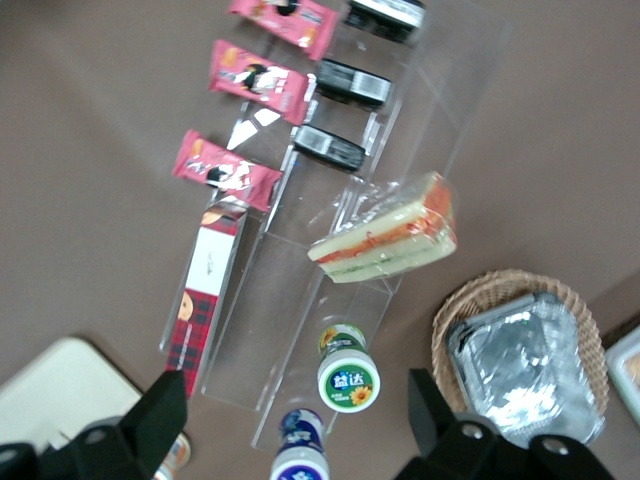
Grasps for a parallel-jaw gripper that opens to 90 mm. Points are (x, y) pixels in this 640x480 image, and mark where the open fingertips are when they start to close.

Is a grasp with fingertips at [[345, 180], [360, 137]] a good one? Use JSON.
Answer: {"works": true}

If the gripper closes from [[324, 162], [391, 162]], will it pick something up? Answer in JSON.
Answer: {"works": false, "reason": "finger_hits_object"}

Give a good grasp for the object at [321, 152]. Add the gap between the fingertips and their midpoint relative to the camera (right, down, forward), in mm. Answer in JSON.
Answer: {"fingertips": [[319, 173], [336, 126]], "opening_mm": 52, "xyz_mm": [3, -96, 410]}

